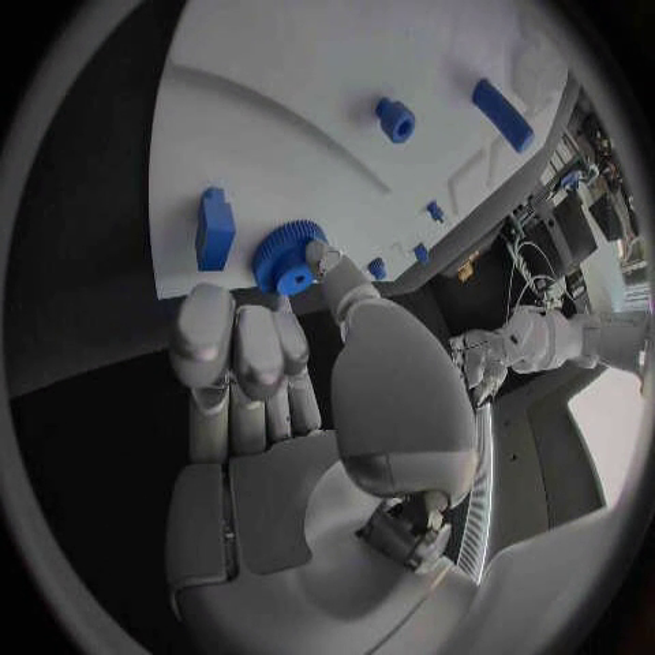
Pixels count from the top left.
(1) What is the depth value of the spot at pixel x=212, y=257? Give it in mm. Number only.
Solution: 68
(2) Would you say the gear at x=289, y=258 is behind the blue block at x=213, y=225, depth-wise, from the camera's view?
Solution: Yep.
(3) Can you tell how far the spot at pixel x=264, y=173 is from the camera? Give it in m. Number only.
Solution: 0.075
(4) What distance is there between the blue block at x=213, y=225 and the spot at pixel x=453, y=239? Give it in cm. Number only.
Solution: 47.0
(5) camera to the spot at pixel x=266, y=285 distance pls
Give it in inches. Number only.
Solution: 5.2
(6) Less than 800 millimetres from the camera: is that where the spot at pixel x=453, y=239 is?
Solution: Yep.
